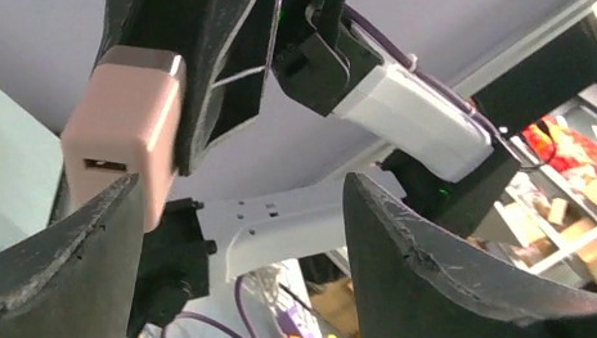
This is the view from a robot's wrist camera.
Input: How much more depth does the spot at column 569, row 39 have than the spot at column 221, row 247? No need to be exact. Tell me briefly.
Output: Around 51 cm, I think.
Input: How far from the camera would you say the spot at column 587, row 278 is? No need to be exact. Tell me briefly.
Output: That's 426 cm.
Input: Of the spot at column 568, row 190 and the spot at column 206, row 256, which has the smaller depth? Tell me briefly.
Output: It's the spot at column 206, row 256.
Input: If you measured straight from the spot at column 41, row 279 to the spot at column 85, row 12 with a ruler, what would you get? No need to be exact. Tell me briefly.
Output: Best guess: 65 cm.
